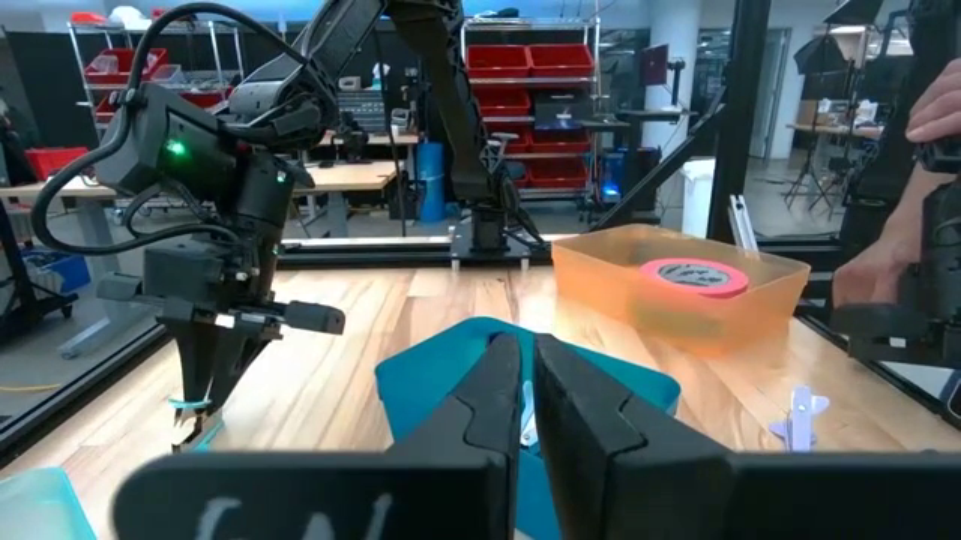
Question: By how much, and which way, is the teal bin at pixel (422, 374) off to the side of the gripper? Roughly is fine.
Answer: 6 centimetres left

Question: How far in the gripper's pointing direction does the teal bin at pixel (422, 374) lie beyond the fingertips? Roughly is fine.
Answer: 23 centimetres

